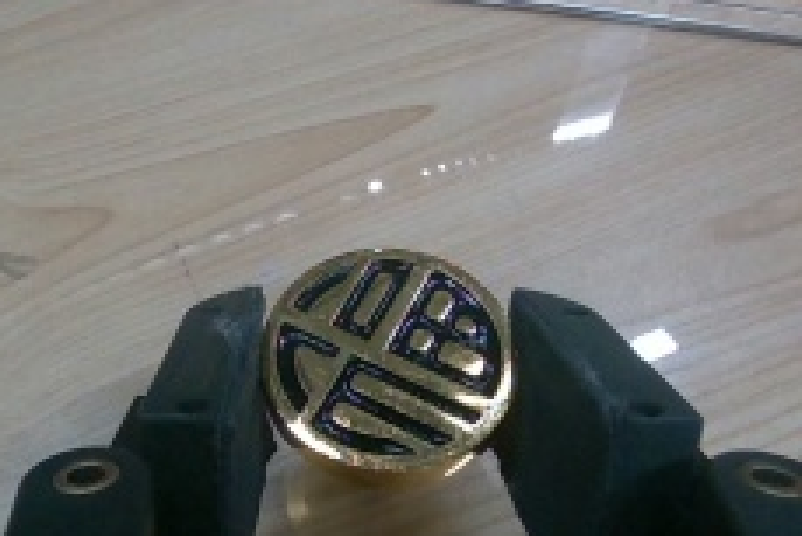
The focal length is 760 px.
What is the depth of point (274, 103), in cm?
17.0
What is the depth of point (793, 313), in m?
0.138
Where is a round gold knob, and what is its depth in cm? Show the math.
Pixel: (383, 334)
Endpoints: (264, 364), (509, 364)
Span in the image = 509 - 264 = 245 px
Physical span ≈ 2.8 cm
Distance = focal length * physical span / span in the image = 760 * 2.8 / 245 = 8.7 cm
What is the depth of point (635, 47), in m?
0.177
